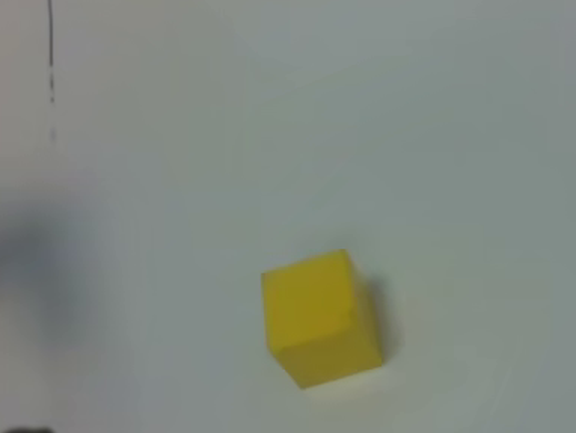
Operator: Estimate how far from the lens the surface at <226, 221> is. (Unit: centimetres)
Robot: 50.3 centimetres
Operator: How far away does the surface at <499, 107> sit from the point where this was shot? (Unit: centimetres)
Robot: 49.3 centimetres
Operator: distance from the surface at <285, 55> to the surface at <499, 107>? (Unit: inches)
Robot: 5.9 inches
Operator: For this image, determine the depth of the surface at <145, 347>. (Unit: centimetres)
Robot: 46.7 centimetres
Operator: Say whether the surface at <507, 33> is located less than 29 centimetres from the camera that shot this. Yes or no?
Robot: no
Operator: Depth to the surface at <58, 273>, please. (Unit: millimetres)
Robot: 517 millimetres
